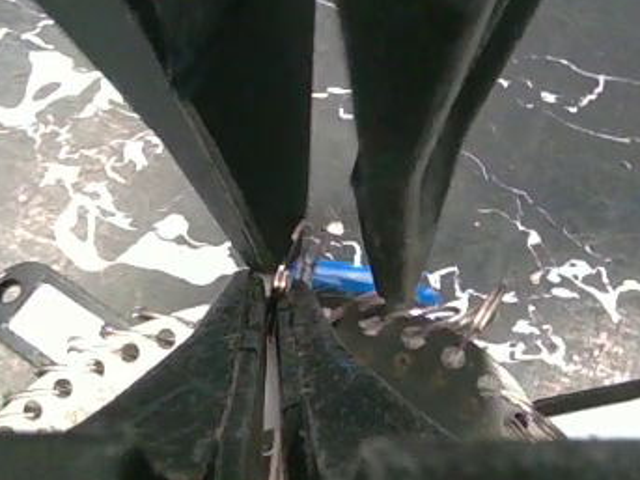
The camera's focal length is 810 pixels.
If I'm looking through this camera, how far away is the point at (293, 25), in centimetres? 13.1 cm
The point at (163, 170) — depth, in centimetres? 22.1 cm
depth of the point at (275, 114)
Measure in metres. 0.132 m
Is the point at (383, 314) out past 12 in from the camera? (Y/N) N
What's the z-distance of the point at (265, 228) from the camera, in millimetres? 134 mm
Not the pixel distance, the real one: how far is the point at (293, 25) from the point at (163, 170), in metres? 0.099 m
